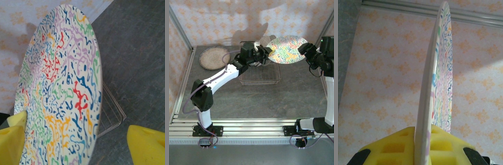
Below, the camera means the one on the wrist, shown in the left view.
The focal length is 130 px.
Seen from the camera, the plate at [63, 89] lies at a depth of 0.154 meters.
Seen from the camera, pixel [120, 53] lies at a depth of 0.521 meters.
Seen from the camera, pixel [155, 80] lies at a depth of 0.437 meters.
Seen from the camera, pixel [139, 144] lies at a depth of 0.080 meters.
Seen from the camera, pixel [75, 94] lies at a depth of 0.135 meters.
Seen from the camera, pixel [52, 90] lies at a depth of 0.176 meters.
